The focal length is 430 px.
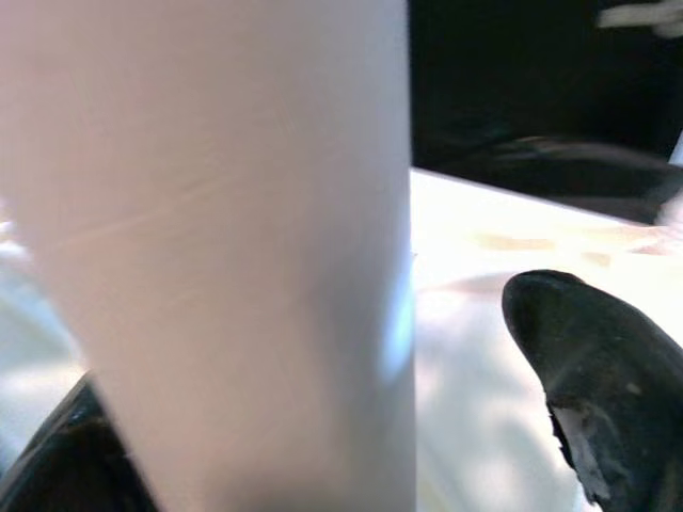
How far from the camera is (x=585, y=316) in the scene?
7.2cm

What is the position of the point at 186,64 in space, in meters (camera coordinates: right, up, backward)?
(-0.016, 0.019, -0.045)

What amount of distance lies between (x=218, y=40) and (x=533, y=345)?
78mm

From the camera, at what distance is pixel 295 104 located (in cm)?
5.0

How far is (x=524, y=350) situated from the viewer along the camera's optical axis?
3.60 inches

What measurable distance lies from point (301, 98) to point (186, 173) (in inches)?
0.62

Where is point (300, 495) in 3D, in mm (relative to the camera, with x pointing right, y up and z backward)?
(-5, -32, -56)

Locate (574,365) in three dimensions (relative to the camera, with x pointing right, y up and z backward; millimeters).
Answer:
(39, -19, -72)

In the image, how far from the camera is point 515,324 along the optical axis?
94 mm

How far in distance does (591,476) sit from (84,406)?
7.5 cm

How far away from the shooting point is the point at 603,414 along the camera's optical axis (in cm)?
6.4

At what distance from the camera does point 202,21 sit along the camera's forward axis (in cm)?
4.5

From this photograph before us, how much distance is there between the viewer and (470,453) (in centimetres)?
17.6

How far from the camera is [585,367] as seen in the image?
0.069 m

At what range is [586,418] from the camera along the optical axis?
0.068 metres

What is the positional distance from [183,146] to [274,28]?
0.054 feet
